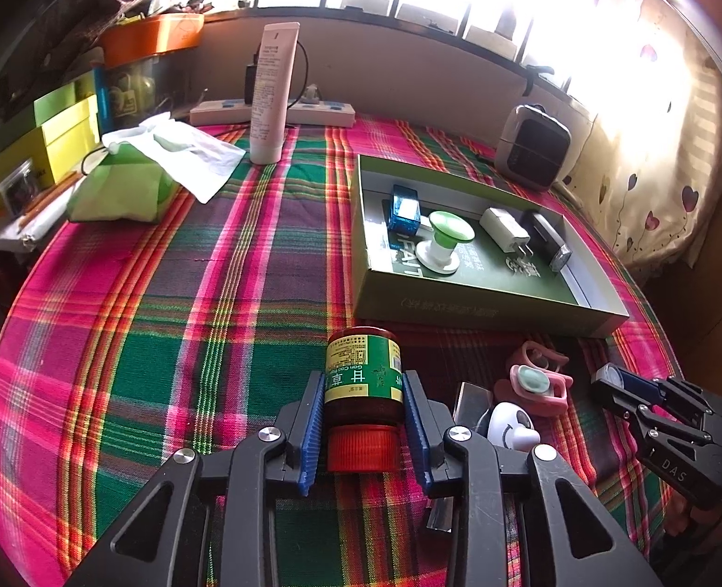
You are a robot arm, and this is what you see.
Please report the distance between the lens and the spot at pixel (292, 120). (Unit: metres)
Close to 0.365 metres.
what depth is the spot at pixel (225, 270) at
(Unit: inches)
I'd estimate 6.3 inches.
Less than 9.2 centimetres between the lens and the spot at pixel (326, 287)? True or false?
False.
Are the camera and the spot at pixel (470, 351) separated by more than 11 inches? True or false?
False.
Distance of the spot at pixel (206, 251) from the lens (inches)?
Maybe 6.6 inches.
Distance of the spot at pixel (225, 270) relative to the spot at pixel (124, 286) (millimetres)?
Roughly 71 millimetres.
